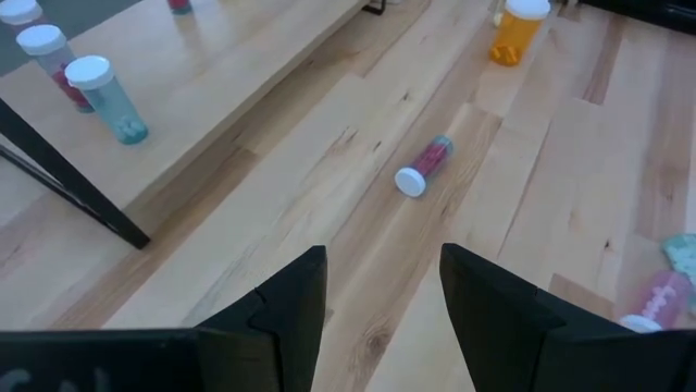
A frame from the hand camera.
The side of the gripper that the small red bottle near (x=424, y=167) is on is the right.
In the pointing direction, the distance still to close between the jaws and the small red bottle near (x=424, y=167) is 0.203 m.
